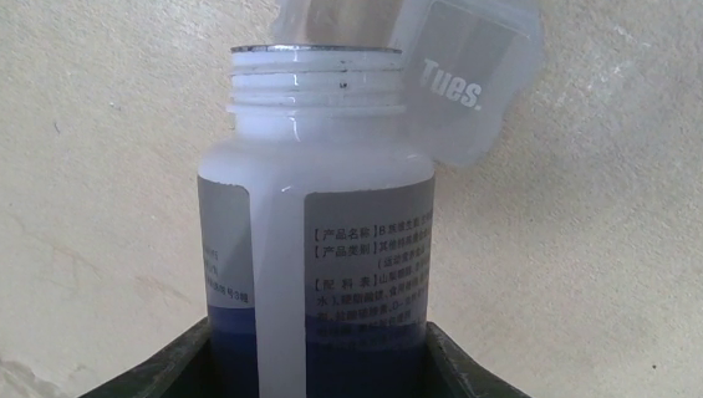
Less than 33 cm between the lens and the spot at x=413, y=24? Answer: Yes.
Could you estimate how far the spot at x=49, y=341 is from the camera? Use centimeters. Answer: Approximately 28.9 cm.
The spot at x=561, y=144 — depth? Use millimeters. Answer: Approximately 152 mm.
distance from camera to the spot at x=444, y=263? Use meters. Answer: Approximately 0.188 m.
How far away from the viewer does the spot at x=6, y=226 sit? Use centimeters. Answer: Approximately 23.4 cm.
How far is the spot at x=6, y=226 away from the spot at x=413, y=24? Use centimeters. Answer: Approximately 20.0 cm.
